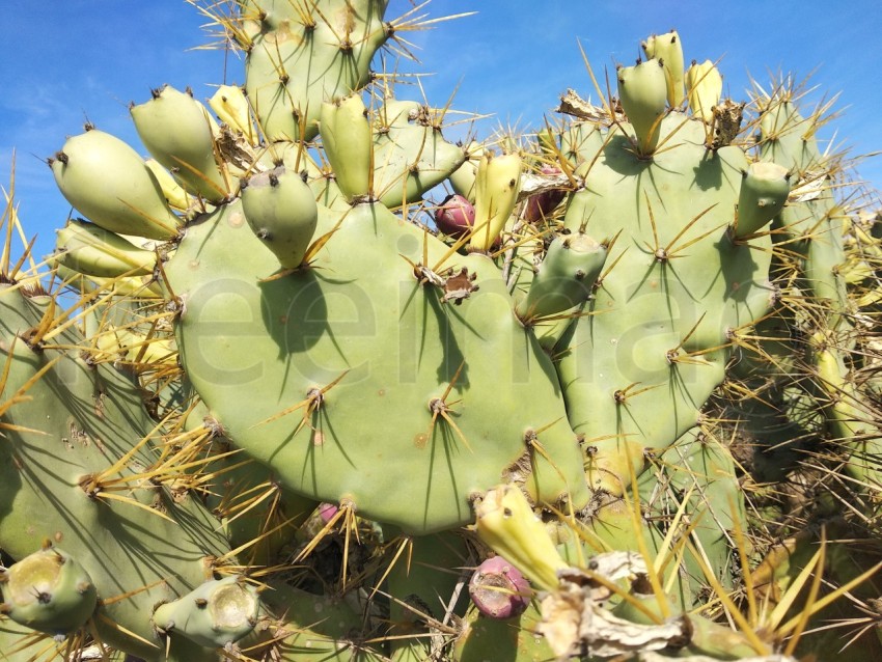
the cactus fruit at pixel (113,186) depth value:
17 inches
